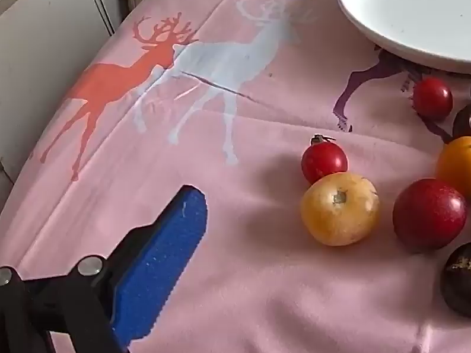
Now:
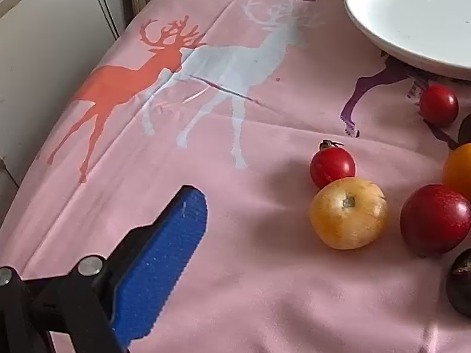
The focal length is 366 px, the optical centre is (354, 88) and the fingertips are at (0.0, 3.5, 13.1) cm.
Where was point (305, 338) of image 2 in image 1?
[297, 337]
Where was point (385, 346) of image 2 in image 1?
[378, 344]
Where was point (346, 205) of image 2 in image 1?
[337, 200]
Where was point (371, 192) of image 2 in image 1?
[362, 187]
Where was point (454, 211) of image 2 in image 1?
[447, 206]
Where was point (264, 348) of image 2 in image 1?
[255, 347]
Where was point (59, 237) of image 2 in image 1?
[51, 236]
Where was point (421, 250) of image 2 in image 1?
[414, 246]
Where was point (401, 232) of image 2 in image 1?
[393, 227]
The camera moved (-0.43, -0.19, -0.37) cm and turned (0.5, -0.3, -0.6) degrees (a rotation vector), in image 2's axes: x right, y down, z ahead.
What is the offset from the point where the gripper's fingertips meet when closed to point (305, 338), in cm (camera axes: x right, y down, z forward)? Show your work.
Same point in image 1: (297, 337)
Lens distortion: too large to triangulate
Depth ≈ 15.1 cm
Right of the camera ≈ -2.5 cm
Down from the camera ≈ 12.6 cm
From the fingertips = (right, down, depth) - fingertips = (-2.5, 12.6, 15.1) - (0.0, 3.5, 13.1) = (-2.5, 9.1, 2.0) cm
Is that point where the fingertips would close? no
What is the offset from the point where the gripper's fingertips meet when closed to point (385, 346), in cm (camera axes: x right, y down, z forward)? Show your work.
Same point in image 1: (378, 344)
Lens distortion: too large to triangulate
Depth ≈ 14.5 cm
Right of the camera ≈ 1.5 cm
Down from the camera ≈ 12.6 cm
From the fingertips = (right, down, depth) - fingertips = (1.5, 12.6, 14.5) - (0.0, 3.5, 13.1) = (1.5, 9.1, 1.4) cm
Is that point where the fingertips would close? no
